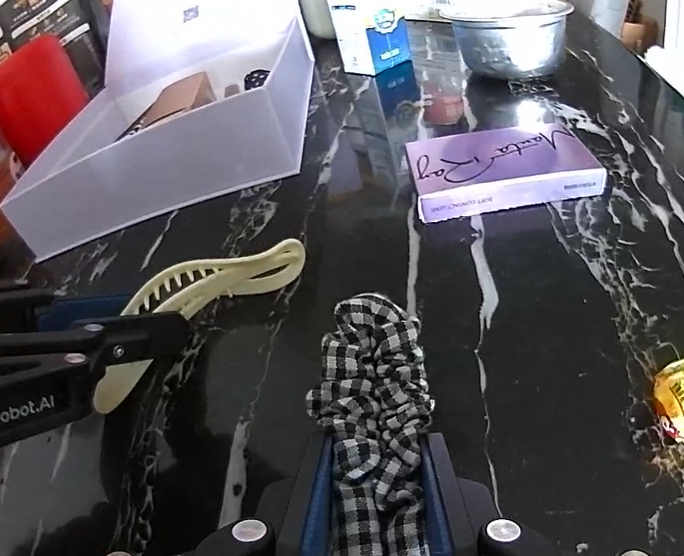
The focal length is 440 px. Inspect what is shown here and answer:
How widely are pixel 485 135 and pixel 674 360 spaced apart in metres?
0.14

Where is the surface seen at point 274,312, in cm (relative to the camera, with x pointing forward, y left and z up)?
(18.4, 2.8, -1.4)

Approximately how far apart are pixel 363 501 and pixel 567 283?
0.376 ft

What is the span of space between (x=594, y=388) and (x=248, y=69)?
1.384 ft

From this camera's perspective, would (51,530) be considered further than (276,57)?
No

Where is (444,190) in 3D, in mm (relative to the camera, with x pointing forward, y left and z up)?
(187, -44, 39)

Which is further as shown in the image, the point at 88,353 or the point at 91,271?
the point at 91,271

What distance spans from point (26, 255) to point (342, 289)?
30.2cm

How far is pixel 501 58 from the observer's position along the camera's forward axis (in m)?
0.27

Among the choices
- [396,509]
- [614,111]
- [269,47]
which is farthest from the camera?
[269,47]

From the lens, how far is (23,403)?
9.4 cm

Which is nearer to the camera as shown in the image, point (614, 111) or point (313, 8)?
point (614, 111)

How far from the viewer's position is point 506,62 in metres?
0.27

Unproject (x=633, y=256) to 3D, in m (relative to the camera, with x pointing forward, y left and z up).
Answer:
(0.156, -0.121, 0.012)

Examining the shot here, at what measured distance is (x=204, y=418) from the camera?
0.512 feet

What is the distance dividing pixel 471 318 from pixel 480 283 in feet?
0.06

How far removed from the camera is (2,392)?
8.8 cm

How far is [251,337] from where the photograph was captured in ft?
0.58

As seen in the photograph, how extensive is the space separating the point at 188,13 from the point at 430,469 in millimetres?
482

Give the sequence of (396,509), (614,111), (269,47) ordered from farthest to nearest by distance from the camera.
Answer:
(269,47) → (614,111) → (396,509)

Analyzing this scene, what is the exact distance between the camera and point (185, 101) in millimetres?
301

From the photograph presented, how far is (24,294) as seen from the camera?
0.505ft

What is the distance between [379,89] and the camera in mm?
322
